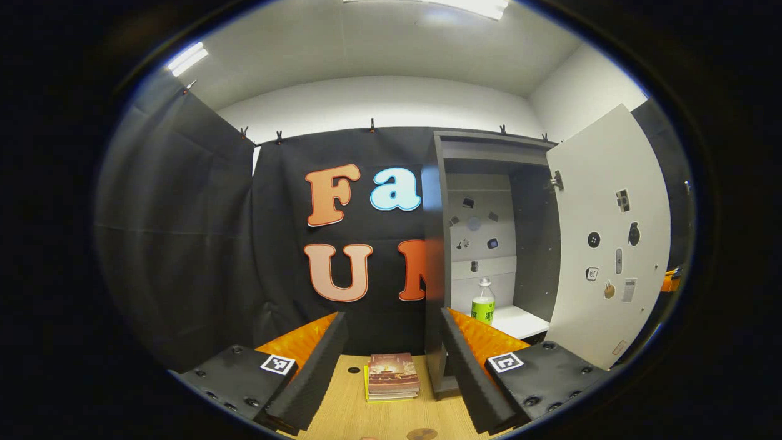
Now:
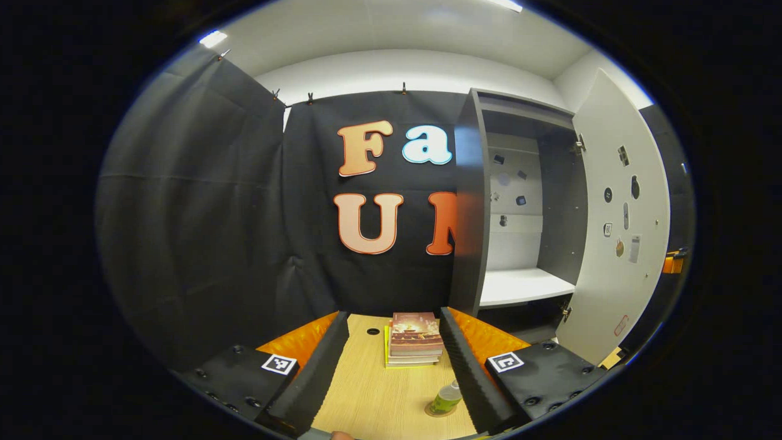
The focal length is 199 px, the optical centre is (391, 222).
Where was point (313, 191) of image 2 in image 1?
[284, 239]
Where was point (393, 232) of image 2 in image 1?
[364, 281]
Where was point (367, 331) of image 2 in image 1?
[348, 370]
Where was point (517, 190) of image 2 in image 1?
[489, 233]
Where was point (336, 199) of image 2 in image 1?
[306, 249]
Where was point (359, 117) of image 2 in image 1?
[327, 160]
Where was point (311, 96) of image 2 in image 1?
[280, 134]
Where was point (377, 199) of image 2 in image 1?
[347, 249]
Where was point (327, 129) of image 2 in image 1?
[296, 173]
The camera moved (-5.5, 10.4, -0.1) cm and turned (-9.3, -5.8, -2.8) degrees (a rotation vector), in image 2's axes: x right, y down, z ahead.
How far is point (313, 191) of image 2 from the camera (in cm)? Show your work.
Same point in image 1: (284, 239)
Lens distortion: too large to triangulate
Depth: about 100.3 cm
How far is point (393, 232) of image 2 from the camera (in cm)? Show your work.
Same point in image 1: (364, 281)
Lens distortion: too large to triangulate
Depth: about 94.5 cm
